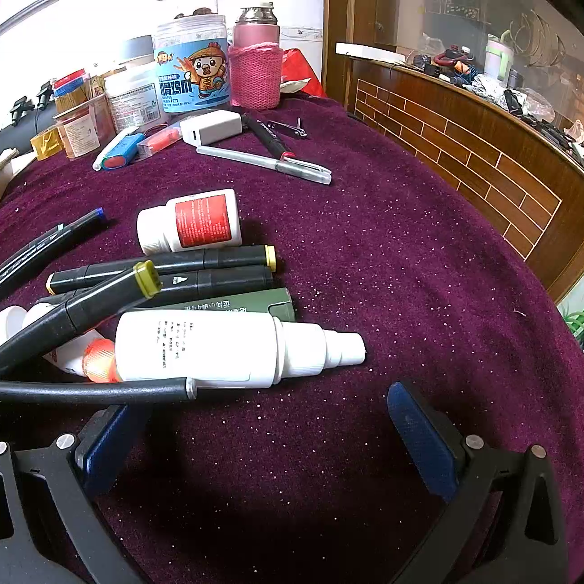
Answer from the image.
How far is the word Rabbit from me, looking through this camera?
I can't spot any word Rabbit.

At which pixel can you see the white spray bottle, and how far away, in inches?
column 231, row 348, 3.7 inches

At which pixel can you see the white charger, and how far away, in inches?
column 211, row 127, 9.7 inches

